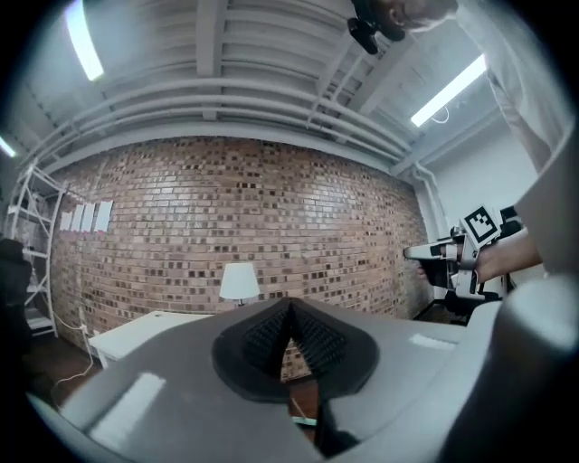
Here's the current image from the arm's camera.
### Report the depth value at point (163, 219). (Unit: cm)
85.2

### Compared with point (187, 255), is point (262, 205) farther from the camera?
yes

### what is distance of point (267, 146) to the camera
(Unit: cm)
129.8

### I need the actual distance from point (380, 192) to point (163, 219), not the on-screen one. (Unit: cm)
247.1

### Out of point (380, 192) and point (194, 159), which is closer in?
point (194, 159)

